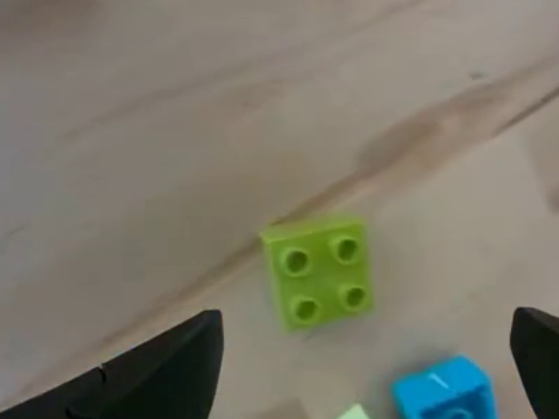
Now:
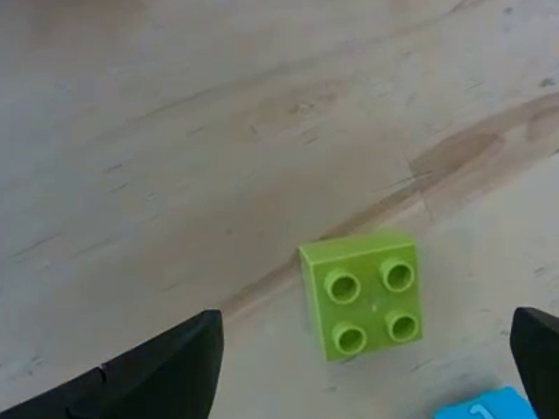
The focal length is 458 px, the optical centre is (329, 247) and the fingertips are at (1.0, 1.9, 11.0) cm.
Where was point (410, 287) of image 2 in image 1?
[358, 260]
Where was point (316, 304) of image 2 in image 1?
[273, 279]
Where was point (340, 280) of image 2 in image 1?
[293, 255]
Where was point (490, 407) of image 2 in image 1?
[443, 373]
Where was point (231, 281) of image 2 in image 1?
[196, 263]
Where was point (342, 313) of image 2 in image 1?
[298, 286]
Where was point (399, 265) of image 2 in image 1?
[346, 239]
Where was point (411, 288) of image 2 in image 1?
[360, 262]
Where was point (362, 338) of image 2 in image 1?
[317, 308]
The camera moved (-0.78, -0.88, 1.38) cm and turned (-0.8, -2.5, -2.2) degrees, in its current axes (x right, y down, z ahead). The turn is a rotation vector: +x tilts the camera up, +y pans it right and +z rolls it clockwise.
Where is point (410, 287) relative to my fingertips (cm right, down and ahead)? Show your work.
Same point in image 1: (358, 260)
Lens distortion: small
With the camera's turn undone = (358, 260) rotated by (0.8, 2.5, 2.2) degrees = (378, 255)
Parallax in x = 378 − 410 = -32 px
Pixels from centre = 378 − 329 = 49 px
Depth = (focal length × move right − pixels from centre × move ahead) ÷ parallax = (458 × (-0.78) − 49 × 1.38) ÷ (-32) = (-357.24 − 67.62) ÷ (-32) = -424.86 ÷ (-32) = 13.3 cm
Right of the camera = (x − centre x) × depth ÷ focal length = (410 − 329) × 13.3 ÷ 458 = 2.4 cm
Down from the camera = (y − centre y) × depth ÷ focal length = (287 − 247) × 13.3 ÷ 458 = 1.2 cm
From the fingertips = (right, down, depth) − fingertips = (2.4, 1.2, 13.3) − (1.0, 1.9, 11.0) = (1.4, -0.7, 2.3) cm
Between the fingers? no
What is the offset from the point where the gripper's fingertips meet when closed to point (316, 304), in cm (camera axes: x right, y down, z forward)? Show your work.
Same point in image 1: (273, 279)
Lens distortion: small
With the camera's turn undone = (273, 279) rotated by (0.8, 2.5, 2.2) degrees = (292, 271)
Parallax in y = 271 − 304 = -33 px
Pixels from centre = 271 − 247 = 24 px
Depth = (focal length × move down − pixels from centre × move ahead) ÷ parallax = (458 × (-0.88) − 24 × 1.38) ÷ (-33) = (-403.04 − 33.12) ÷ (-33) = -436.16 ÷ (-33) = 13.2 cm
Right of the camera = (x − centre x) × depth ÷ focal length = (316 − 329) × 13.2 ÷ 458 = -0.4 cm
Down from the camera = (y − centre y) × depth ÷ focal length = (304 − 247) × 13.2 ÷ 458 = 1.6 cm
From the fingertips = (right, down, depth) − fingertips = (-0.4, 1.6, 13.2) − (1.0, 1.9, 11.0) = (-1.4, -0.3, 2.2) cm
Between the fingers? no
